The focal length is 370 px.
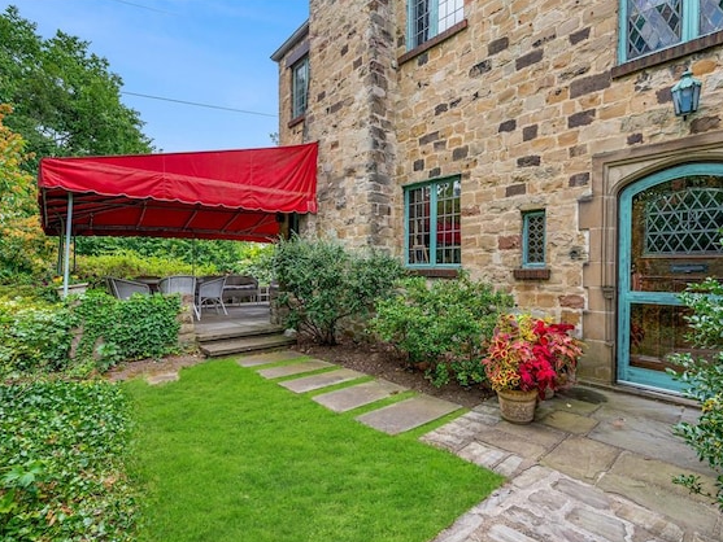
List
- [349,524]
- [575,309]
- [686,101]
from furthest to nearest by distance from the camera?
[575,309] → [686,101] → [349,524]

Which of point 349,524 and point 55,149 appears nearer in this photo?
point 349,524

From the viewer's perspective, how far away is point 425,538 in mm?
1998

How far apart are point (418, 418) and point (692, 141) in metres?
3.89

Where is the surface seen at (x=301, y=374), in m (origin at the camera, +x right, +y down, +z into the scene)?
(-0.81, 1.42, 5.14)

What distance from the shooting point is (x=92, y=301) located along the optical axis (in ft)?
17.6

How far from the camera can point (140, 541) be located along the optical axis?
6.75 feet

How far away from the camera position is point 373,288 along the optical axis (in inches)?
239

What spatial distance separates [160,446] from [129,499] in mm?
736

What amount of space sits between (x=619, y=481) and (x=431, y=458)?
127 cm

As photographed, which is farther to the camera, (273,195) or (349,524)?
(273,195)

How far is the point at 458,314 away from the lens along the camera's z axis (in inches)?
172

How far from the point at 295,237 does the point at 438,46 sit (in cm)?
405

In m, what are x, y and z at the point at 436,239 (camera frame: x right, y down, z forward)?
(1.29, -0.54, 6.26)

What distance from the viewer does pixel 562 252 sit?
456 cm

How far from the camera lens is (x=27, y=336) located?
330cm

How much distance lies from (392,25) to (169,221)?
6.29m

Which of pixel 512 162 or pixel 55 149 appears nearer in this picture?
pixel 512 162

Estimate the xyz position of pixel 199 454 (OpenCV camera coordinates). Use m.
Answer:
(-1.28, 1.46, 3.00)

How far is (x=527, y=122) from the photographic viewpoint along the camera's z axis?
4.93 metres

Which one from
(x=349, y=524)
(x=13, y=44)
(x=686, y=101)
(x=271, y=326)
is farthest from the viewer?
(x=13, y=44)

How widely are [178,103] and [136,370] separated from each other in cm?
1699

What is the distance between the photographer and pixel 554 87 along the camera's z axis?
183 inches
